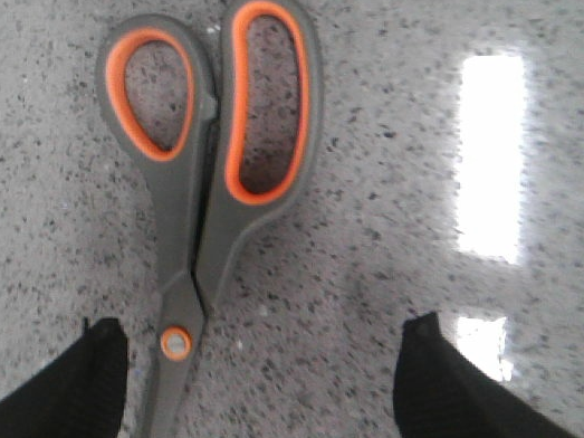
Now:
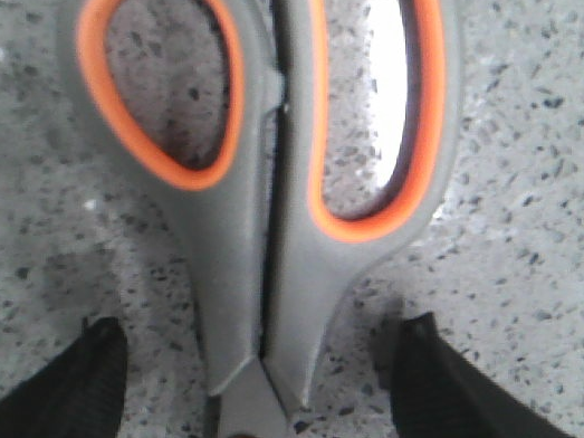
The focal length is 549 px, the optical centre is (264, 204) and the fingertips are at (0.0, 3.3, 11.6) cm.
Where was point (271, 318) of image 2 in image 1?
[200, 249]
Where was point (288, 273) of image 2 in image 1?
[210, 219]
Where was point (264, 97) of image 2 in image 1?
[204, 110]
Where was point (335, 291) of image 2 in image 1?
[239, 236]
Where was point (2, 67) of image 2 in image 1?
[68, 81]
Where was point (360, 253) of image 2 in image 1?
[257, 213]
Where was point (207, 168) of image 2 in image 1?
[170, 149]
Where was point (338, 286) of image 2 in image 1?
[241, 233]
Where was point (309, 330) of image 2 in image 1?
[221, 259]
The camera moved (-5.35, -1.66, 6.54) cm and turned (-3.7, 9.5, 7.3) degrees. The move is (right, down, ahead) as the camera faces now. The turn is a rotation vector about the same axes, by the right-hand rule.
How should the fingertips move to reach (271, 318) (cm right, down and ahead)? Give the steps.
In image 1: (200, 249)
Lens distortion: small
Corrected for the turn = (200, 249) rotated by (3.7, -9.5, -7.3) degrees = (110, 228)
Disparity in x = 110 - 271 = -161 px
Pixels from centre = 110 - 264 = -154 px
Depth = (focal length * move right - pixels from centre * move ahead) / disparity = (549 * (-5.35) - (-154) * 6.54) / (-161) = (-2937.15 - (-1007.16)) / (-161) = -1929.99 / (-161) = 12.0 cm
Right of the camera = (x - centre x) * depth / focal length = (271 - 264) * 12.0 / 549 = 0.2 cm
Down from the camera = (y - centre y) * depth / focal length = (318 - 204) * 12.0 / 549 = 2.5 cm
From the fingertips = (right, down, depth) - fingertips = (0.2, 2.5, 12.0) - (0.0, 3.3, 11.6) = (0.2, -0.8, 0.4) cm
Between the fingers? maybe
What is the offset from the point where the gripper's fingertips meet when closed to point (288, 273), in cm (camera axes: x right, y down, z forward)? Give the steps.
In image 1: (210, 219)
Lens distortion: small
Corrected for the turn = (210, 219) rotated by (3.7, -9.5, -7.3) degrees = (116, 196)
Disparity in x = 116 - 288 = -172 px
Pixels from centre = 116 - 264 = -148 px
Depth = (focal length * move right - pixels from centre * move ahead) / disparity = (549 * (-5.35) - (-148) * 6.54) / (-172) = (-2937.15 - (-967.92)) / (-172) = -1969.23 / (-172) = 11.4 cm
Right of the camera = (x - centre x) * depth / focal length = (288 - 264) * 11.4 / 549 = 0.5 cm
Down from the camera = (y - centre y) * depth / focal length = (273 - 204) * 11.4 / 549 = 1.4 cm
From the fingertips = (right, down, depth) - fingertips = (0.5, 1.4, 11.4) - (0.0, 3.3, 11.6) = (0.5, -1.9, -0.2) cm
Between the fingers? no
